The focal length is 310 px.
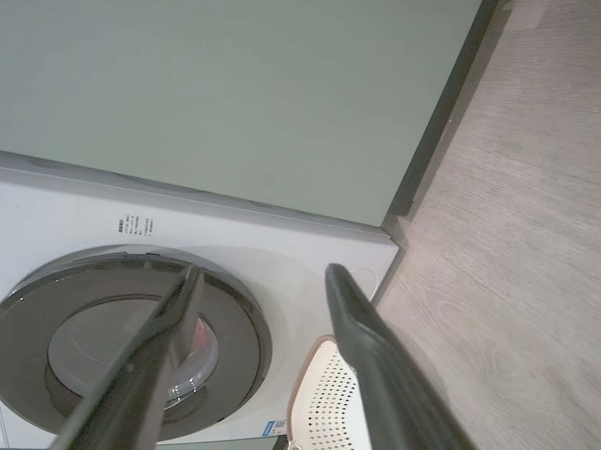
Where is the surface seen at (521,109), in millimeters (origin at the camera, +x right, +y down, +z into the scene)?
(348, -182, 531)

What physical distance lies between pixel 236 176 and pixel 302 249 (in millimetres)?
183

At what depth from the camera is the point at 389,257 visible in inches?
26.05

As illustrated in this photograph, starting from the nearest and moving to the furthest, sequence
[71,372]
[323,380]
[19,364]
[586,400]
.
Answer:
1. [586,400]
2. [19,364]
3. [71,372]
4. [323,380]

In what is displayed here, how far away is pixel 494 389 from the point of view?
0.468 m

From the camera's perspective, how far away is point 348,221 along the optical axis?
631mm

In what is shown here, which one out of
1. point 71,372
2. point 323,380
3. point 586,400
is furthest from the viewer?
point 323,380

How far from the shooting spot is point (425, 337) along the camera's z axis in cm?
59.7

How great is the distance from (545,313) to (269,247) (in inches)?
16.09

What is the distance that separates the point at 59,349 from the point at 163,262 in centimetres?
30.4

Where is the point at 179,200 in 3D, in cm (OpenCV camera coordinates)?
(-18.9, -3.8, 47.1)

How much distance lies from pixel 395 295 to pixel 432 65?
0.438m

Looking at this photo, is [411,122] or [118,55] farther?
[411,122]

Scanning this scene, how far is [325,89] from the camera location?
49.0 centimetres

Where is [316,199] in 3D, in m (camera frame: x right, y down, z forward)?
(0.028, -0.045, 0.557)

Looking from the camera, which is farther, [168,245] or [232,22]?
[168,245]

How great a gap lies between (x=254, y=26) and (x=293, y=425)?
77.4 cm

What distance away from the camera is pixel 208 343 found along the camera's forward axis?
0.635 metres

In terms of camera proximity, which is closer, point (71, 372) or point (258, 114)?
point (258, 114)

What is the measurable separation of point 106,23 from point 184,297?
1.415ft

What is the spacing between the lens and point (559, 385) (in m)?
0.400

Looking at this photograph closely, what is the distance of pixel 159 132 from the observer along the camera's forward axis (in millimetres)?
428

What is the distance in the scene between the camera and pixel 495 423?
0.453 metres
